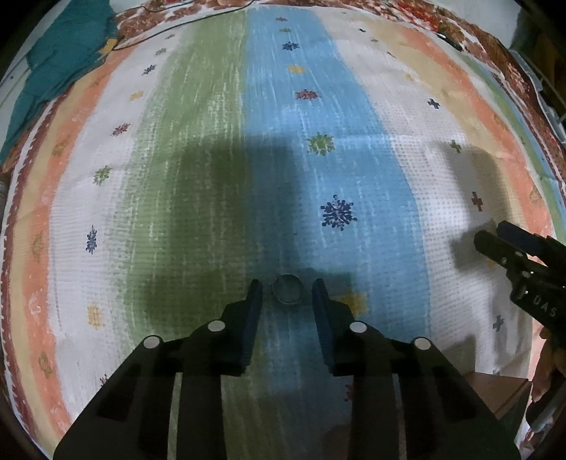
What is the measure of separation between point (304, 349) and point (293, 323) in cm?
1.7

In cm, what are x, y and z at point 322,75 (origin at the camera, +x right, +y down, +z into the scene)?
(3.6, -15.9, 17.5)

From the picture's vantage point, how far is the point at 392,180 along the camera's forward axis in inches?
5.57

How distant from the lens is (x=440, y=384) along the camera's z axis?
0.043 meters

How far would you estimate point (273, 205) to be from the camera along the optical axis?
0.449ft

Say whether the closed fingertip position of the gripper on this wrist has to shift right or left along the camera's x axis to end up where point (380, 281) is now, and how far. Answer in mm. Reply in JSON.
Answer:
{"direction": "right", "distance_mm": 58}

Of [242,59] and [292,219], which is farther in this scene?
[242,59]

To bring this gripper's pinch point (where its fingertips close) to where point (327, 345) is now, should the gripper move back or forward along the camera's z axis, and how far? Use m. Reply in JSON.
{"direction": "back", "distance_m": 0.058}

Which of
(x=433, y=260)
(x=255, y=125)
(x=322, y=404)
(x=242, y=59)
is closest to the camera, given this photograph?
(x=322, y=404)

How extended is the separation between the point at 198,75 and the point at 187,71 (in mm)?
22

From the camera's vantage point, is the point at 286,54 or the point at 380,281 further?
the point at 286,54

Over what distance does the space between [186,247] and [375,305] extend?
12.3 cm

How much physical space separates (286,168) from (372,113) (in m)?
0.099

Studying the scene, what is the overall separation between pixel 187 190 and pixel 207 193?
0.016 meters

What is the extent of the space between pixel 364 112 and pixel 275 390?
217mm

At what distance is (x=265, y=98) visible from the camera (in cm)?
16.3

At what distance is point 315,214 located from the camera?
0.135 m

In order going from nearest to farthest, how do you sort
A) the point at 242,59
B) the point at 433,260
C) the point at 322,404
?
the point at 322,404, the point at 433,260, the point at 242,59

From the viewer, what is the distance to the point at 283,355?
0.110 meters

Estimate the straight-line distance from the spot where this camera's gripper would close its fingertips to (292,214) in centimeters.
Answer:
4.7

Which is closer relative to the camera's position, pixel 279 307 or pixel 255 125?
pixel 279 307

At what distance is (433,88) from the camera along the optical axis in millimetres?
185

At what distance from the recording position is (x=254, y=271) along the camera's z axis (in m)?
0.124

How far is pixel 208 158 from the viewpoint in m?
0.145

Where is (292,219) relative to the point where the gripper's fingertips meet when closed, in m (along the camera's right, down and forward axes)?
(0.004, -0.043, 0.004)

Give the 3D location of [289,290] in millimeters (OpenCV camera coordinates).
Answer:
(1, 33, 122)

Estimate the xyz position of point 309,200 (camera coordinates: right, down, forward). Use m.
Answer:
(0.015, -0.021, 0.138)
